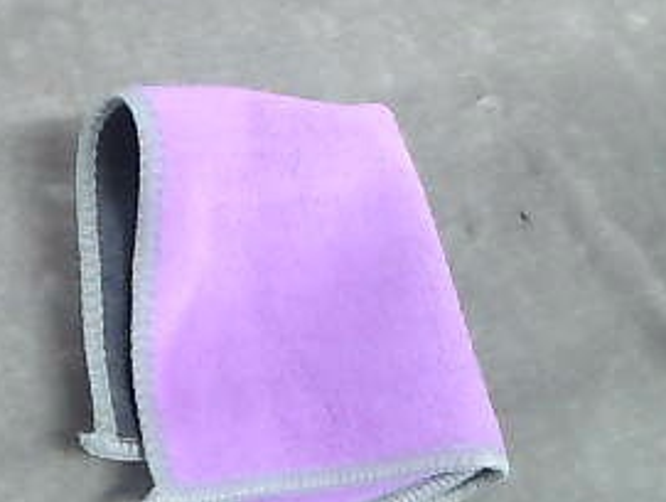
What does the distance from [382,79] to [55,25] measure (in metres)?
0.122

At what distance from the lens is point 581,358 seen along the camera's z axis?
0.404m

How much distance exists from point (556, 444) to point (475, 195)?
0.095m

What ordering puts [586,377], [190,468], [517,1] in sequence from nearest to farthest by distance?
[190,468] < [586,377] < [517,1]

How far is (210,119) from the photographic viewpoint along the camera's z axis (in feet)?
1.081

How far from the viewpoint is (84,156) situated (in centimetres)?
33.2

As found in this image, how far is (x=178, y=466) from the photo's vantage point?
1.004 feet

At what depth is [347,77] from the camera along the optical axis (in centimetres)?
42.3

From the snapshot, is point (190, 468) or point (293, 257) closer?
point (190, 468)

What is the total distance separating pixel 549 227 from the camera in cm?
42.6

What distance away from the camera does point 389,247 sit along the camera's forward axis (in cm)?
37.3

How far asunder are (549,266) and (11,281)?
195 mm

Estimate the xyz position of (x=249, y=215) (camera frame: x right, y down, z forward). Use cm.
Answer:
(-2.6, -1.1, 35.5)

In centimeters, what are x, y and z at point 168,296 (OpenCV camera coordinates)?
(-4.9, 1.3, 33.0)

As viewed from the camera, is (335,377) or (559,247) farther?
(559,247)

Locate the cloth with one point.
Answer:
(293, 335)

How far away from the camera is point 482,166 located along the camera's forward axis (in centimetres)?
42.7

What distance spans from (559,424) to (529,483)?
0.026 meters
